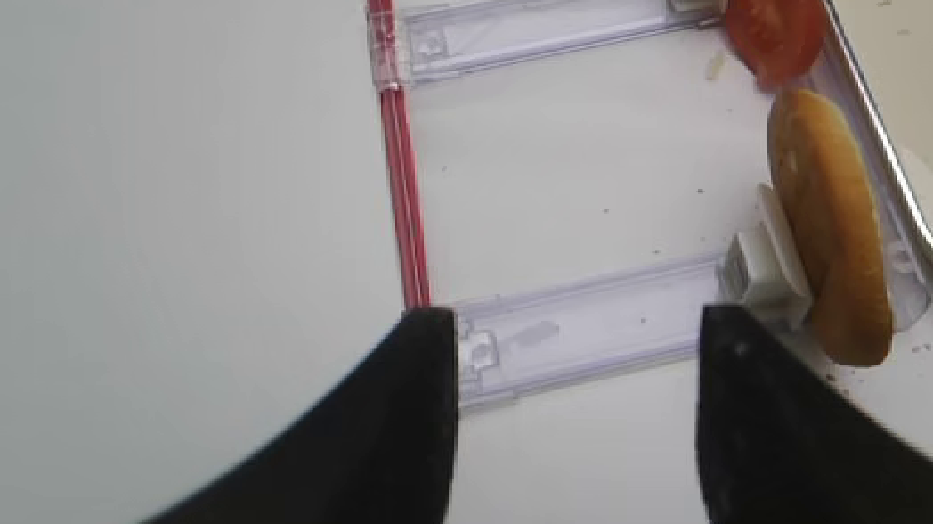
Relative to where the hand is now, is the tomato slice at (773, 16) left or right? right
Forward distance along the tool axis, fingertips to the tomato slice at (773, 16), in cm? approximately 24.8 cm
